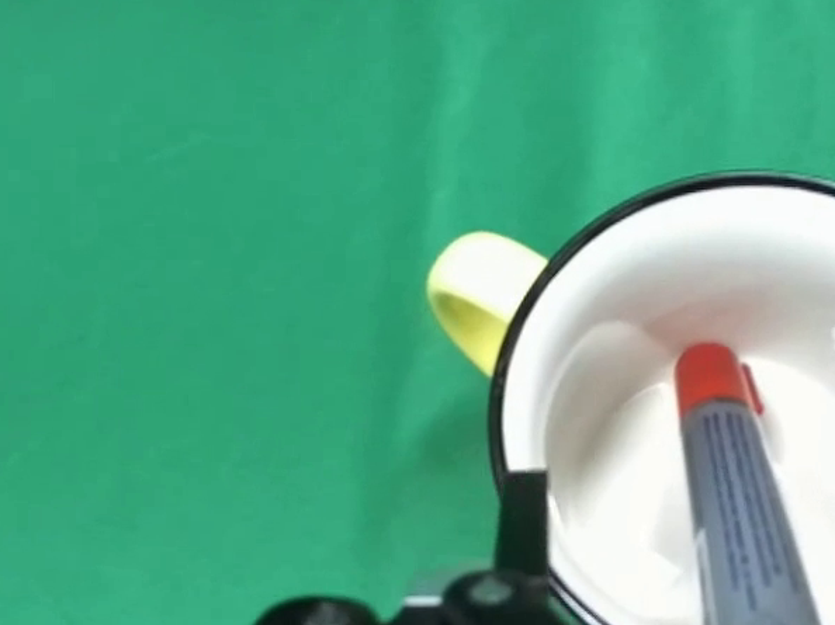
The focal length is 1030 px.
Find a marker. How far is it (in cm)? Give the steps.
Location: (754, 534)
Opposite edges: (697, 557), (794, 539)
Size in pixels = √((794 − 697)² + (557 − 539)²) = 99 px
True size ≈ 1.6 cm
Distance = focal length × true size / size in pixels = 1030 × 1.6 / 99 = 16.6 cm
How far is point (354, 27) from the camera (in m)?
0.32
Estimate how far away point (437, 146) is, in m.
0.30
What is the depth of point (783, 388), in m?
0.21
